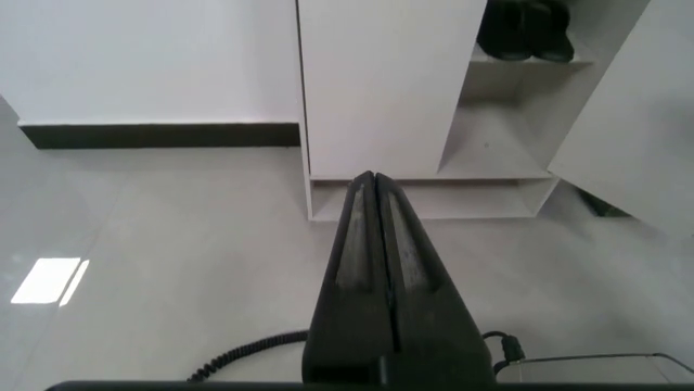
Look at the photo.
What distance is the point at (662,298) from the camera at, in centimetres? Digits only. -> 70.0
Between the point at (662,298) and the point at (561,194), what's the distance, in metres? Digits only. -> 0.279
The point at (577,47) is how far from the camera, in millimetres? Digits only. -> 618
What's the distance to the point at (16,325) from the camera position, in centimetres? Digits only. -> 62.4
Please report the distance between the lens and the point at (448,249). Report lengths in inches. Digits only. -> 29.4
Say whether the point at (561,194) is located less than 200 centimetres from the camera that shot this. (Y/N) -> Y
